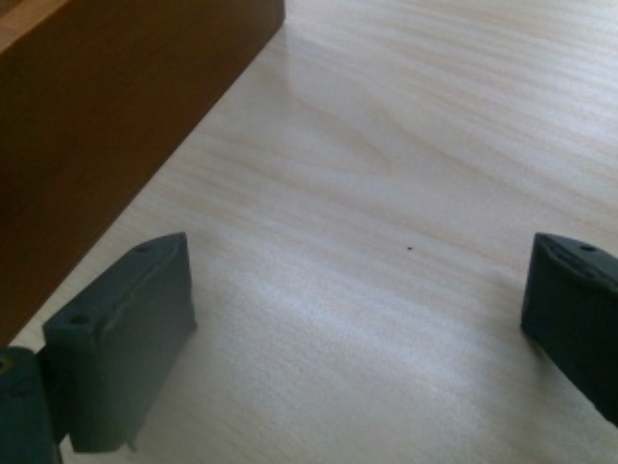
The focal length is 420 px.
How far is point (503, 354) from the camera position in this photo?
0.105 meters

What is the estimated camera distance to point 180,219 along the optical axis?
0.426 feet

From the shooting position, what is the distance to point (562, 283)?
0.258ft

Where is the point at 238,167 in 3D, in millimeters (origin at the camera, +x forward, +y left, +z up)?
(138, 23, 21)

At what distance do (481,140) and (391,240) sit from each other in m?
0.050

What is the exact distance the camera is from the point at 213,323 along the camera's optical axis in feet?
0.369

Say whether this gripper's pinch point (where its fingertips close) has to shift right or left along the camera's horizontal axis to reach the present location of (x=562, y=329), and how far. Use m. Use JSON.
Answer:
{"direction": "right", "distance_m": 0.037}

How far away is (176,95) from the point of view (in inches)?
5.59

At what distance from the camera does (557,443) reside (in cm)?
9.5

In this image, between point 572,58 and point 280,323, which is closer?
point 280,323

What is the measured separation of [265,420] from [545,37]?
6.74 inches

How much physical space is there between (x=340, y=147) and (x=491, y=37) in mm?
82

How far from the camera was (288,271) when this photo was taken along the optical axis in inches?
4.67

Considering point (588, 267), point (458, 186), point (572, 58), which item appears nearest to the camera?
point (588, 267)

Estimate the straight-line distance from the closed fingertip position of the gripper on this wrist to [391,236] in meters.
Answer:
0.017

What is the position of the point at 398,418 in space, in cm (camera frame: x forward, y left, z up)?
(9.8, -2.1, -4.4)

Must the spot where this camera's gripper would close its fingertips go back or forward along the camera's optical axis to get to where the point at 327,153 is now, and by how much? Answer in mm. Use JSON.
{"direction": "forward", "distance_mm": 27}

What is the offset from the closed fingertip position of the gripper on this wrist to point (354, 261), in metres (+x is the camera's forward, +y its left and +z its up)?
(0.007, -0.001, -0.002)

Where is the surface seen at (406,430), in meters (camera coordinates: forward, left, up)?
(0.097, -0.023, -0.046)

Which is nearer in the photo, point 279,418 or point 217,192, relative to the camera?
point 279,418

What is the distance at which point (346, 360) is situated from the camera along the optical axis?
0.106m

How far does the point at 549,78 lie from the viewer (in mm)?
151

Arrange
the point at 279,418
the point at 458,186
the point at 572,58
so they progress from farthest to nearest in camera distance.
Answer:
the point at 572,58 → the point at 458,186 → the point at 279,418

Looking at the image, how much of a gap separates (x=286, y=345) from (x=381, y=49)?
12.0 centimetres

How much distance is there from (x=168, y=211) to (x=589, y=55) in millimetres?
165

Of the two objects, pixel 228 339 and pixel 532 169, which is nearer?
pixel 228 339

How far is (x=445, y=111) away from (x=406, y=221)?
0.048 metres
